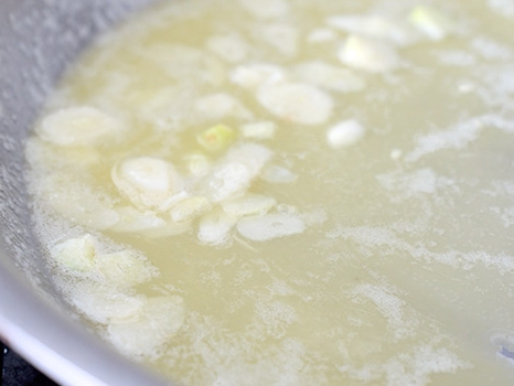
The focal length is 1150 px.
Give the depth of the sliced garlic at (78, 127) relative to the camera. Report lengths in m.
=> Roughly 0.233 m
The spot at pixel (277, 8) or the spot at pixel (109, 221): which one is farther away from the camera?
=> The spot at pixel (277, 8)
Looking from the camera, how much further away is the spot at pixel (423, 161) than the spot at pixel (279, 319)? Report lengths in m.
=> Roughly 0.032 m
